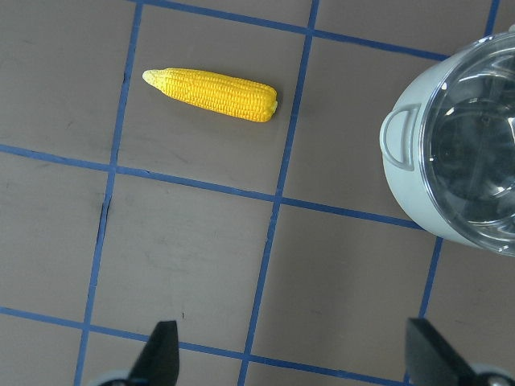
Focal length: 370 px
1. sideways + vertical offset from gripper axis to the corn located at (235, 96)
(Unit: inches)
left by 1.7 inches and up by 5.8 inches
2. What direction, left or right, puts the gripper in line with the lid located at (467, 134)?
right
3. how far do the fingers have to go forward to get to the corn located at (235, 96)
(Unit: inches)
approximately 13.2 inches
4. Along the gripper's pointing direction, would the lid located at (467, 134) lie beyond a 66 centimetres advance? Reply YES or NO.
NO
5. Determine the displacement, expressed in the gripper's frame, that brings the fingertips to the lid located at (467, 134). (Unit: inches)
right by 10.3 inches, up by 4.0 inches and forward by 13.3 inches
